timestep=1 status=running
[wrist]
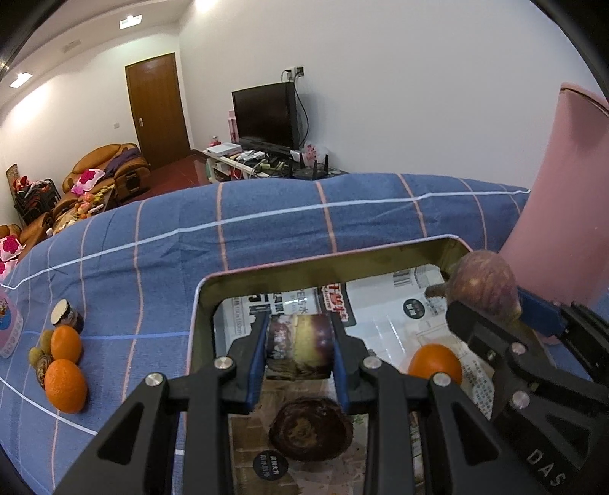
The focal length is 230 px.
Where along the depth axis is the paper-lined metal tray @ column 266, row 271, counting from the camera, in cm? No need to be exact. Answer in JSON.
{"answer_cm": 15}
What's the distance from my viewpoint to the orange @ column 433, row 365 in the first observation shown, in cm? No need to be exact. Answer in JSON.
{"answer_cm": 10}
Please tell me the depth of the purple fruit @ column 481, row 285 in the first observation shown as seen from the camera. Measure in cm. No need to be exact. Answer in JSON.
{"answer_cm": 9}
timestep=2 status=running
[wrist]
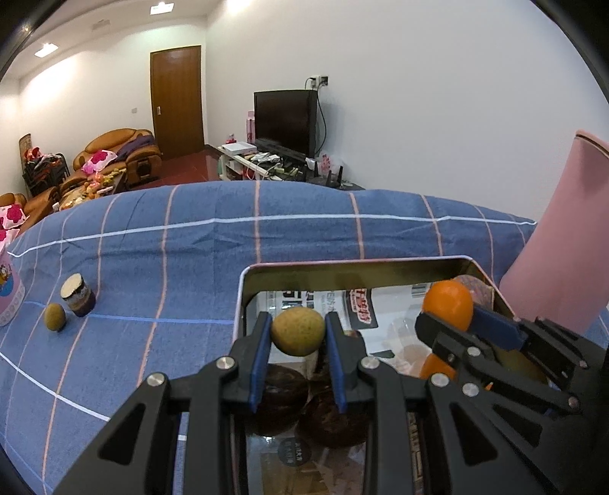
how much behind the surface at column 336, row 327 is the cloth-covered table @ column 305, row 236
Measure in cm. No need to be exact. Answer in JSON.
{"answer_cm": 10}
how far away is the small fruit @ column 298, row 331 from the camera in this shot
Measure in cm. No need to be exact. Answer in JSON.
{"answer_cm": 10}
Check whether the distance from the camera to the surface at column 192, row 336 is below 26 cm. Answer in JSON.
{"answer": true}
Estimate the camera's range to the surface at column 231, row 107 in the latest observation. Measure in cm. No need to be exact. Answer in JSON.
{"answer_cm": 241}
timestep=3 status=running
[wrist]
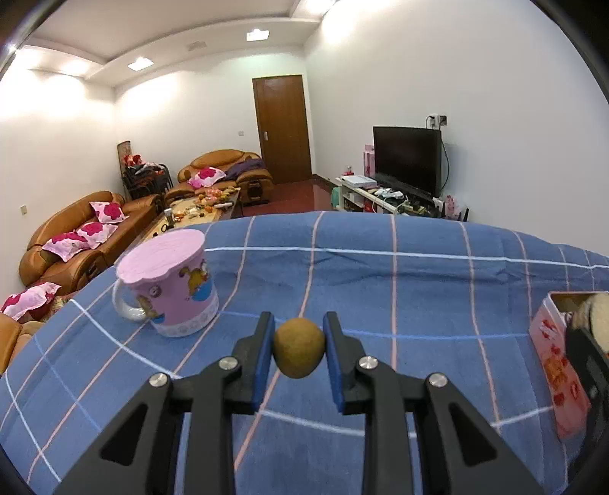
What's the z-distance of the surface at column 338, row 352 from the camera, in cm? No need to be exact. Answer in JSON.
{"answer_cm": 9}
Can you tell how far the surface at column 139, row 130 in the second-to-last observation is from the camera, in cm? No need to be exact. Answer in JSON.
{"answer_cm": 256}
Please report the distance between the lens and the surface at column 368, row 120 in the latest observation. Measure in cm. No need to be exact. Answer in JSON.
{"answer_cm": 201}
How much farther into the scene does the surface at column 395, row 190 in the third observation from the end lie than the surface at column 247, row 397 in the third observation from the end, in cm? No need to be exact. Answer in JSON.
{"answer_cm": 14}
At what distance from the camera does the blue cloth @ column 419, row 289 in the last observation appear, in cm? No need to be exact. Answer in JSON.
{"answer_cm": 21}
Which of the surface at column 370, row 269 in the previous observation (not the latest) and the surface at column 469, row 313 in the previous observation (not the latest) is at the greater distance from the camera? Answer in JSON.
{"answer": "surface at column 370, row 269 in the previous observation (not the latest)"}
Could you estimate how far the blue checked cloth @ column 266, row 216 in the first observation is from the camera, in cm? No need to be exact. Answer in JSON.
{"answer_cm": 19}
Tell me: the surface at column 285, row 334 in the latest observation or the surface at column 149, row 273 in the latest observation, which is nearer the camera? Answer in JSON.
{"answer": "surface at column 285, row 334 in the latest observation"}
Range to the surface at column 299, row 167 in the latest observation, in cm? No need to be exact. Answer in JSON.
{"answer_cm": 411}
